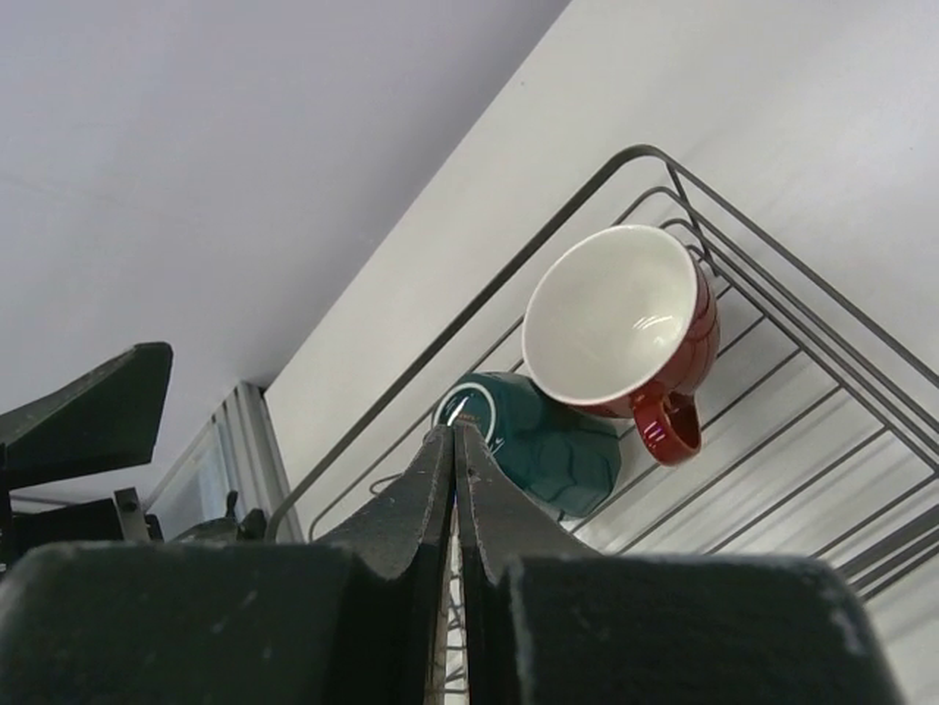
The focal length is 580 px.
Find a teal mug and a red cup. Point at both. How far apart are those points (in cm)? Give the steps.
Teal mug: at (559, 454), depth: about 33.8 cm
Red cup: at (621, 331), depth: about 37.0 cm
Gap in the image plane: about 8.6 cm
Depth gap = 37.0 - 33.8 = 3.2 cm
Total distance = sqrt(gap in the image plane^2 + depth gap^2) = sqrt(8.6^2 + 3.2^2) = 9.2 cm
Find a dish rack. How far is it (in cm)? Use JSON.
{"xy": [816, 463], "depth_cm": 32.5}
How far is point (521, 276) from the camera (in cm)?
52.2
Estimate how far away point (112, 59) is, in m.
0.52
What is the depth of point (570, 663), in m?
0.03
